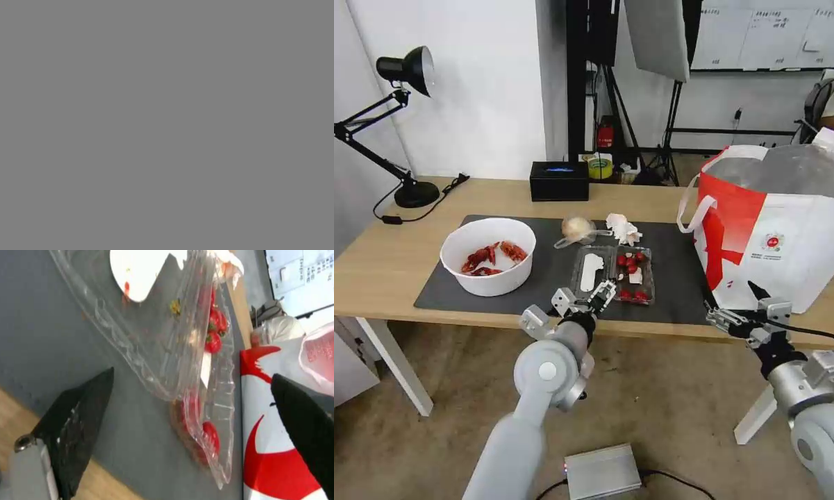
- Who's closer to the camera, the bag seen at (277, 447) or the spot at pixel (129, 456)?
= spot at pixel (129, 456)
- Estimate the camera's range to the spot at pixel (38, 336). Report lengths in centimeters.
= 9.2
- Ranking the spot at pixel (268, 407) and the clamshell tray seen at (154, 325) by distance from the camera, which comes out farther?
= spot at pixel (268, 407)
